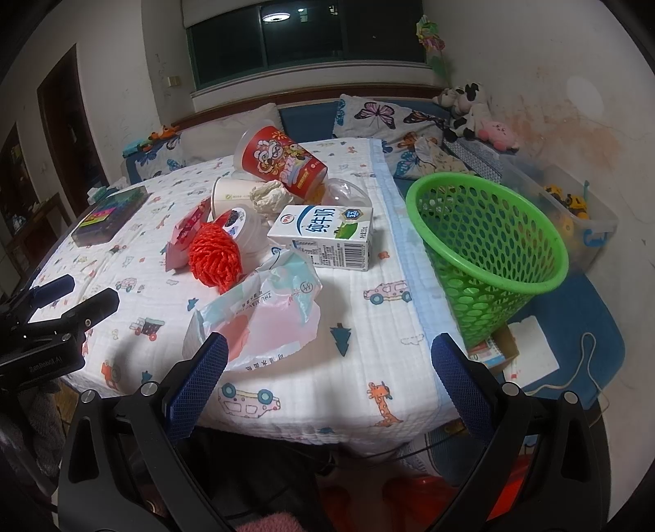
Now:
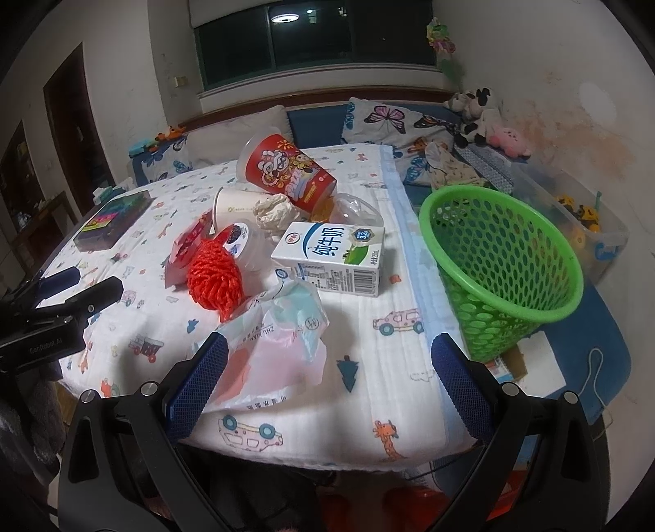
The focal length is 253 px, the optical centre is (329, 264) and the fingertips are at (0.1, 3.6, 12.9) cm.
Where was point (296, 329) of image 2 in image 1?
[292, 293]
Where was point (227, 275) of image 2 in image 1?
[227, 251]
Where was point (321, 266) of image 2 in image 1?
[314, 242]
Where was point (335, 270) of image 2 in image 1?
[327, 245]
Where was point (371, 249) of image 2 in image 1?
[360, 226]
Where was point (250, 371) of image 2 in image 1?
[249, 335]
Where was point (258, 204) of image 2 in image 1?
[254, 189]
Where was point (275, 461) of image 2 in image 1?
[273, 431]
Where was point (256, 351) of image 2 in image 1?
[254, 316]
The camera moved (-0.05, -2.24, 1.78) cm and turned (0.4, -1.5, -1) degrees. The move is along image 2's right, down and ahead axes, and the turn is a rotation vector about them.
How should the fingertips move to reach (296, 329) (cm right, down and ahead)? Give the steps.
In image 1: (292, 293)
Lens distortion: small
Without the rotation = (292, 293) rotated by (-0.4, 1.5, 1) degrees = (298, 294)
Disparity in y = 294 - 329 = -35 px
Pixels from centre = 294 - 264 = 30 px
Depth = (focal length * move down - pixels from centre * move ahead) / disparity = (253 * (-2.24) - 30 * 1.78) / (-35) = (-566.72 - 53.4) / (-35) = -620.12 / (-35) = 17.7 cm
Right of the camera ~ -2.4 cm
Down from the camera ~ 4.7 cm
From the fingertips = (right, down, depth) - fingertips = (-2.4, 4.7, 17.7) - (0.1, 3.6, 12.9) = (-2.5, 1.1, 4.8) cm
Between the fingers? no
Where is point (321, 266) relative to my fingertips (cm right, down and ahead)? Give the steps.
In image 1: (314, 242)
Lens distortion: small
Without the rotation = (314, 242) rotated by (-0.4, 1.5, 1) degrees = (321, 244)
Disparity in y = 244 - 266 = -22 px
Pixels from centre = 244 - 264 = -20 px
Depth = (focal length * move down - pixels from centre * move ahead) / disparity = (253 * (-2.24) - (-20) * 1.78) / (-22) = (-566.72 - (-35.6)) / (-22) = -531.12 / (-22) = 24.1 cm
Right of the camera = (x - centre x) * depth / focal length = (321 - 329) * 24.1 / 253 = -0.8 cm
Down from the camera = (y - centre y) * depth / focal length = (266 - 264) * 24.1 / 253 = 0.2 cm
From the fingertips = (right, down, depth) - fingertips = (-0.8, 0.2, 24.1) - (0.1, 3.6, 12.9) = (-0.9, -3.4, 11.2) cm
Between the fingers? no
